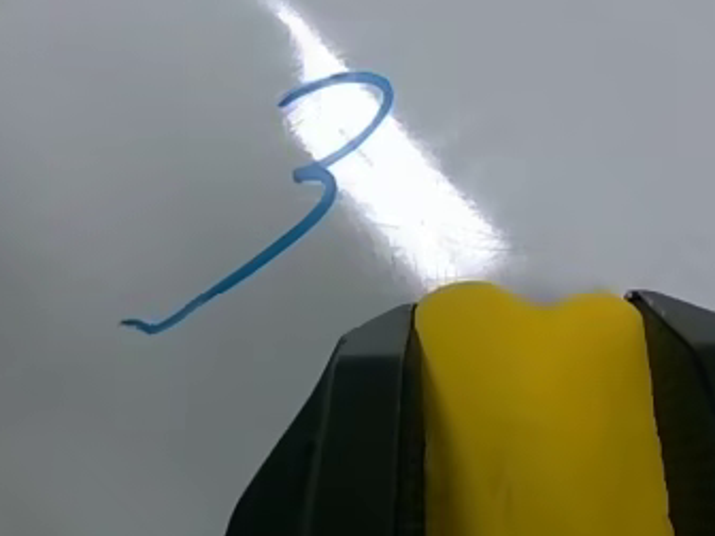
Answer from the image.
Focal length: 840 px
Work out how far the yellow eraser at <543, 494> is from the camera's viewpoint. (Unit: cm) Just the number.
8.3
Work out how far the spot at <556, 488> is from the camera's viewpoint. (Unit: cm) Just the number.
8.4
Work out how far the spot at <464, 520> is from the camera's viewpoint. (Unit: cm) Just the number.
8.5
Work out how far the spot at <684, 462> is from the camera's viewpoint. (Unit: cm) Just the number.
7.7
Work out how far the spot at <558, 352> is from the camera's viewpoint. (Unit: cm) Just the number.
9.2
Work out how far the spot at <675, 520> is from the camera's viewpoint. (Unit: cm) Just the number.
8.0
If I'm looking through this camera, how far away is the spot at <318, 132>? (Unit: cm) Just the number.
13.0
